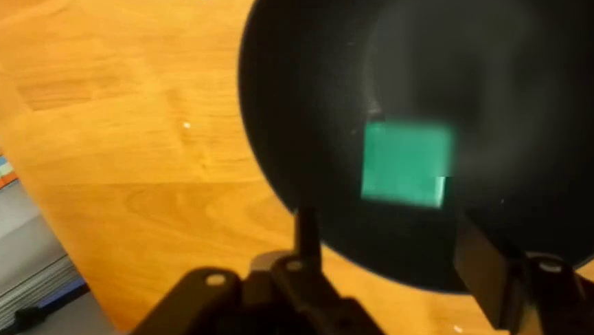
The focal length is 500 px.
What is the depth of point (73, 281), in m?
0.770
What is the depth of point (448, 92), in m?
0.261
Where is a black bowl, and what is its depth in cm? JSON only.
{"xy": [494, 41], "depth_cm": 23.6}
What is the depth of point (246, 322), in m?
0.100
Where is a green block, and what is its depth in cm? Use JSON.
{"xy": [408, 146], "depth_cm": 28.0}
